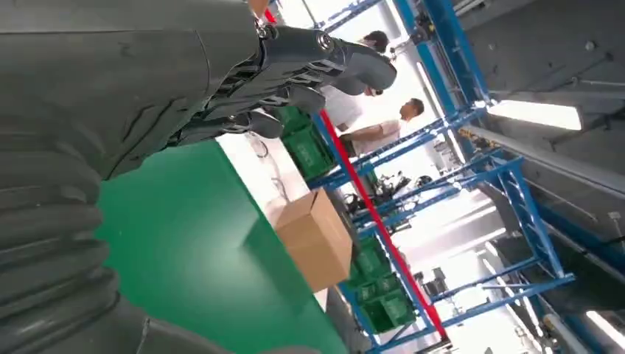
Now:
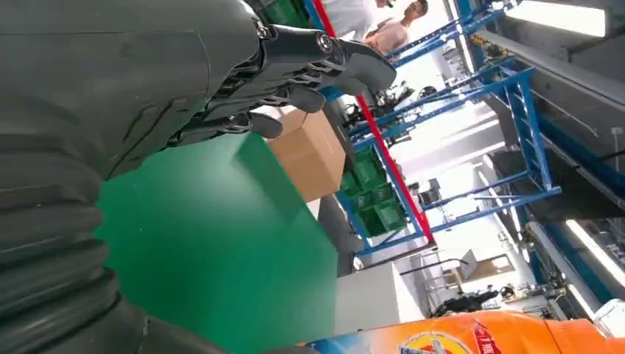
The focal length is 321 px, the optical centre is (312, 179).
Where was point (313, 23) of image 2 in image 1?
[314, 120]
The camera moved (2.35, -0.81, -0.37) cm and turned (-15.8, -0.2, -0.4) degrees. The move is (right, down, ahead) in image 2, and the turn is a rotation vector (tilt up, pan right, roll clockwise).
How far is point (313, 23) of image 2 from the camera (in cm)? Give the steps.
Match in image 1: (314, 120)
Lens distortion: small
Corrected for the turn = (314, 120) rotated by (15.8, 0.2, 0.4) degrees = (316, 21)
Parallax in x = 316 - 313 = 3 px, too small to triangulate
Depth by eye ~ 237.1 cm
